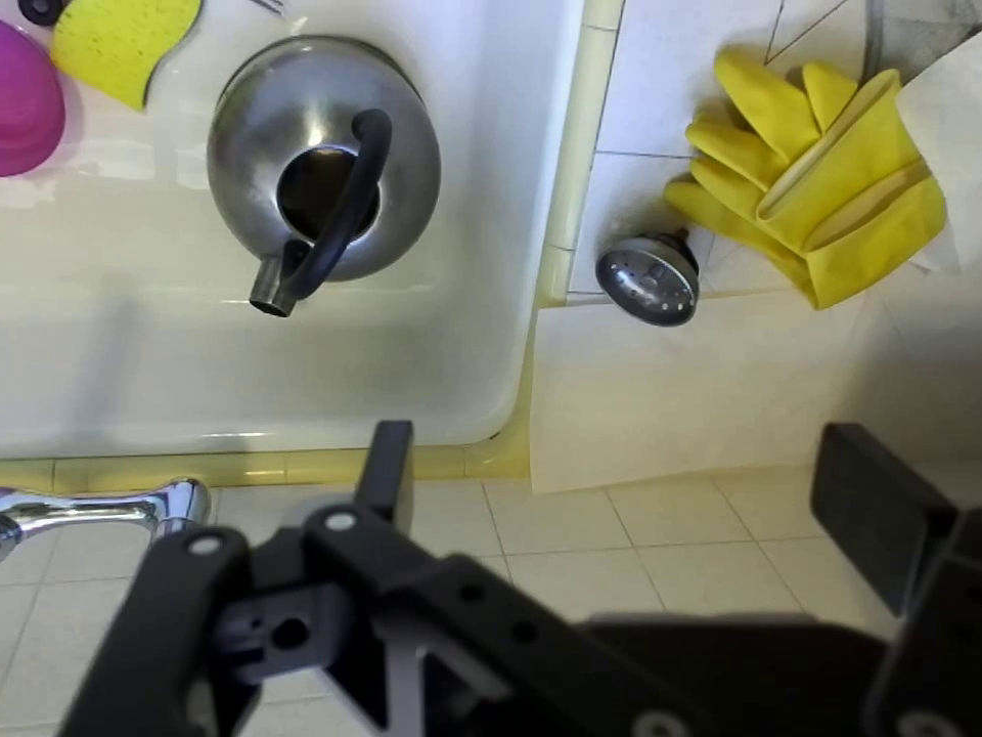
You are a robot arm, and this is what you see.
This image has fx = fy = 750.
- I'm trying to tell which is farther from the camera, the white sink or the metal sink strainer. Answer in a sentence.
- That's the white sink.
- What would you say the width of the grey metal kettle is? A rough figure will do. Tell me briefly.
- Roughly 18cm.
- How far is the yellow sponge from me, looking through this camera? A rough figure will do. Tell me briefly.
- Close to 58cm.
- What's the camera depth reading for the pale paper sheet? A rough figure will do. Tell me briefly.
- Depth: 65cm.
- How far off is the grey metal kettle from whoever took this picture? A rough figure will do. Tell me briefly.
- 56cm.
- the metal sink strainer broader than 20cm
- no
